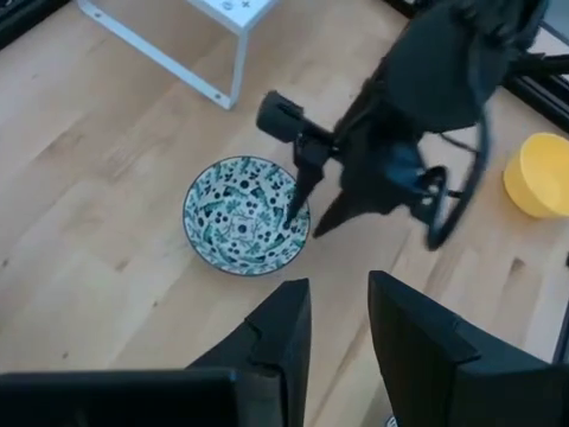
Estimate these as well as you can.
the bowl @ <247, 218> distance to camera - 41 cm
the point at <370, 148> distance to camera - 27 cm
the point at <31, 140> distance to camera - 40 cm
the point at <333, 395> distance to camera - 38 cm
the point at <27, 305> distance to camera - 35 cm
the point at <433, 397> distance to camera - 6 cm
